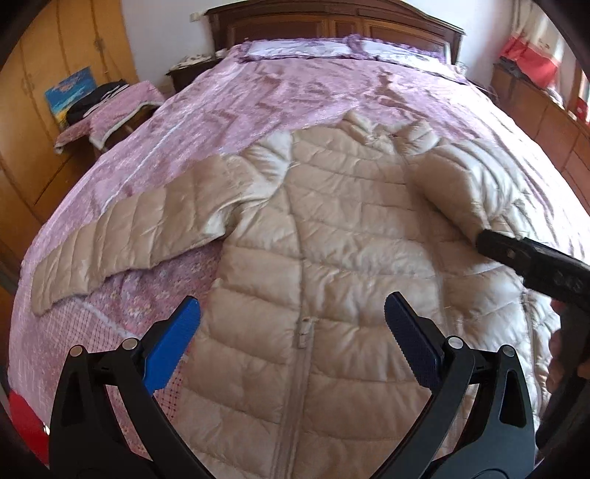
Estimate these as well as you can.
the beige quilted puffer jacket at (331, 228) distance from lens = 21.6 centimetres
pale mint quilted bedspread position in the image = Pale mint quilted bedspread not found
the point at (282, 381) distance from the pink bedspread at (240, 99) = 67.5 centimetres
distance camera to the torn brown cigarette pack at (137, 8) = Not in the image
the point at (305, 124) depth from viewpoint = 39.3 centimetres
